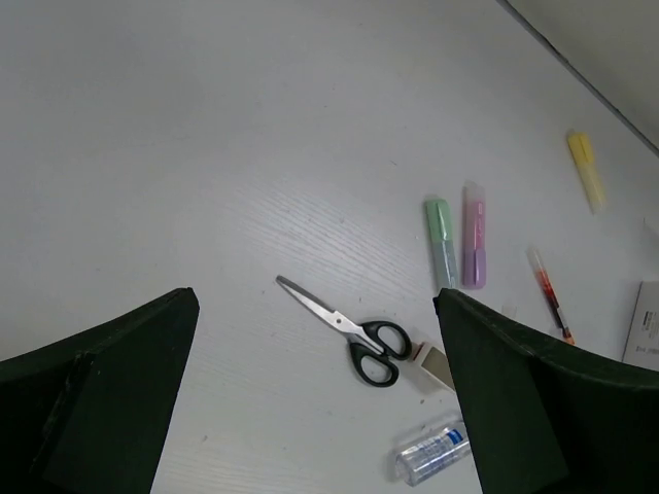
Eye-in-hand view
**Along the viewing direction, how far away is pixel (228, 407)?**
33.8 centimetres.

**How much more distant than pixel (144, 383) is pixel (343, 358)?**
27.7 centimetres.

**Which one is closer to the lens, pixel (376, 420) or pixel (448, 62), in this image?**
Pixel (376, 420).

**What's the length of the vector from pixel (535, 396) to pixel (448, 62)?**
46.6 centimetres.

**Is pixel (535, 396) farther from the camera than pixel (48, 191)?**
No.

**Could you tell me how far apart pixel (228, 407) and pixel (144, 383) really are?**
25.1 centimetres.

